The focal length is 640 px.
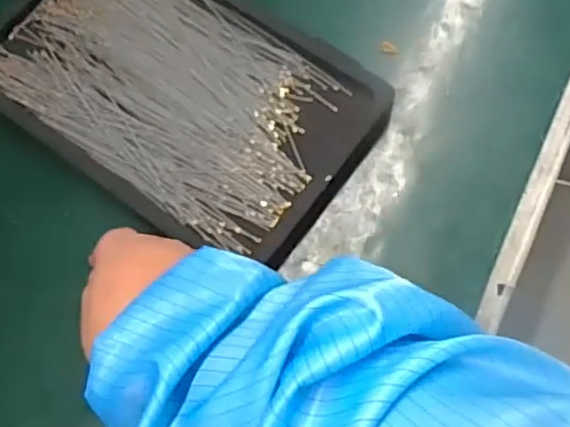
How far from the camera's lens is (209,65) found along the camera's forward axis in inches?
15.83

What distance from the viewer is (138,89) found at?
0.400 metres

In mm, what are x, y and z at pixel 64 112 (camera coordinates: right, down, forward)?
(-136, -63, 400)

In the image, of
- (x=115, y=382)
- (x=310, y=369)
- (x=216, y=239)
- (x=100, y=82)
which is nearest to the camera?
(x=310, y=369)

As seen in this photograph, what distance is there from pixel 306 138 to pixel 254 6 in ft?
1.022

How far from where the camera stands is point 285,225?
1.186ft

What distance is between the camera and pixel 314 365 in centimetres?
21.2

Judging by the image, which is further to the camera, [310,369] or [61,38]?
[61,38]

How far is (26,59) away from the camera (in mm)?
417

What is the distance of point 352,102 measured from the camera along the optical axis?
39.4 cm

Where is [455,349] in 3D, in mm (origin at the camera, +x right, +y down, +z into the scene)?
(59, 46, 220)

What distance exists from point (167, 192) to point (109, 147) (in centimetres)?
4.8

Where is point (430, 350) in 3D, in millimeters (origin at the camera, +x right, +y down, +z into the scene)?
(50, 46, 218)

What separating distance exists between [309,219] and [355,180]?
10.51 inches

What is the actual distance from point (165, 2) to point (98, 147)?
0.110 m

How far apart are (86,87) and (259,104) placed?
110mm

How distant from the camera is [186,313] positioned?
0.840 ft

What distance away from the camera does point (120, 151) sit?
1.275 ft

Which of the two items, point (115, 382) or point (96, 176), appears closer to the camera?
point (115, 382)

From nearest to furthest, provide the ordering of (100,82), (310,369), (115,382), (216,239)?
(310,369) < (115,382) < (216,239) < (100,82)

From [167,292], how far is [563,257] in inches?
38.46

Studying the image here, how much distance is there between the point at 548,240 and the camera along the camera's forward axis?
109.1cm
